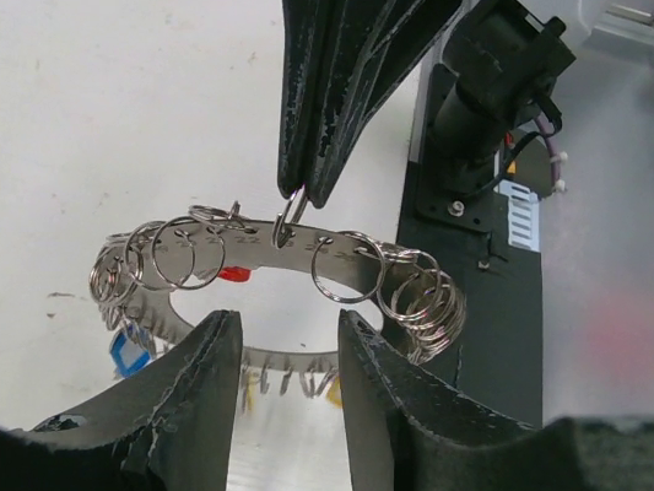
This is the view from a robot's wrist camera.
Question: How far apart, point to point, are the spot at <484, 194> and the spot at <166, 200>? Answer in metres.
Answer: about 0.276 metres

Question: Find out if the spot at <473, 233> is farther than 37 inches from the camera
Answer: nope

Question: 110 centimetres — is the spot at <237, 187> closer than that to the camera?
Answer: yep

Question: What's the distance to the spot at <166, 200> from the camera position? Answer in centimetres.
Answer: about 42.3 centimetres

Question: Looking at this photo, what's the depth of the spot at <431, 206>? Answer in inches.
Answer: about 18.5 inches

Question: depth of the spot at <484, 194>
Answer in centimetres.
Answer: about 48.6 centimetres

